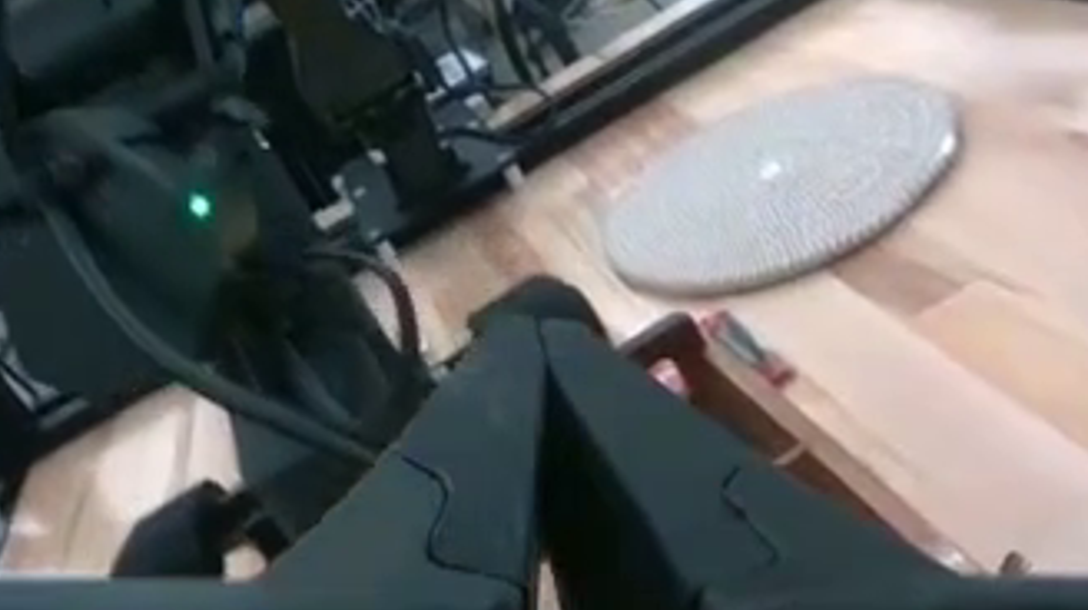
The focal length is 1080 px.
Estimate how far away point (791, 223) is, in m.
0.53
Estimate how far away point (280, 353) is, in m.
0.33
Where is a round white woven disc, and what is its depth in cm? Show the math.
Position in the image: (801, 177)
Endpoints: (604, 248), (957, 130)
Size in pixels = sqrt((957 - 604)^2 + (248 - 130)^2) = 372 px
Physical size ≈ 19.1 cm
Depth = focal length * physical size / size in pixels = 1080 * 19.1 / 372 = 55.5 cm
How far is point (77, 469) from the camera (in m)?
0.73
